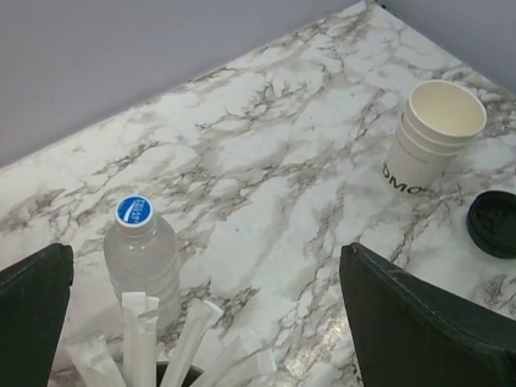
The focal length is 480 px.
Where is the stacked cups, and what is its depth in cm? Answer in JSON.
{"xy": [433, 133], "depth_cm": 52.6}
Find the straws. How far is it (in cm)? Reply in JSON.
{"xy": [150, 385], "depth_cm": 34.2}
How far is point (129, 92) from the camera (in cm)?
68.9
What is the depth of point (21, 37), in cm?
52.5
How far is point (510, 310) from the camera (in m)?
0.558
